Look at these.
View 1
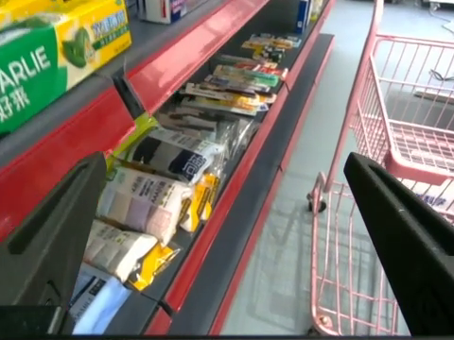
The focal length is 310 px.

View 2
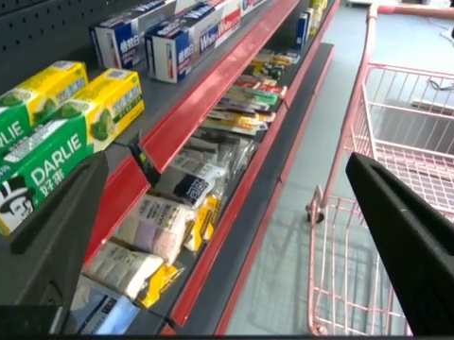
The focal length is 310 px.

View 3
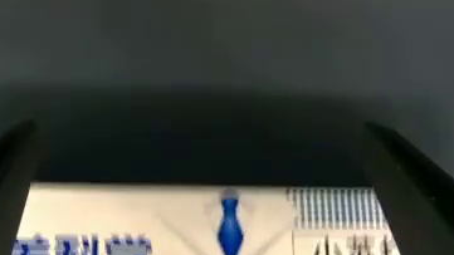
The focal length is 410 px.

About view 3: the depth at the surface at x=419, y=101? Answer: Estimated at 23.2 centimeters.
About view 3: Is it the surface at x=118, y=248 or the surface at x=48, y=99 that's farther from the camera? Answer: The surface at x=48, y=99 is further.
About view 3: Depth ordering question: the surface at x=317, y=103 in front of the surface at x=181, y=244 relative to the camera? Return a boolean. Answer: False
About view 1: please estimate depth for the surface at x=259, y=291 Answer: Estimated at 108.1 centimeters.
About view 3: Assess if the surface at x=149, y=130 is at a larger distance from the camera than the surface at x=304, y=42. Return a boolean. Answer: False
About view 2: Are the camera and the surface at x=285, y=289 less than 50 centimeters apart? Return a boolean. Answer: False
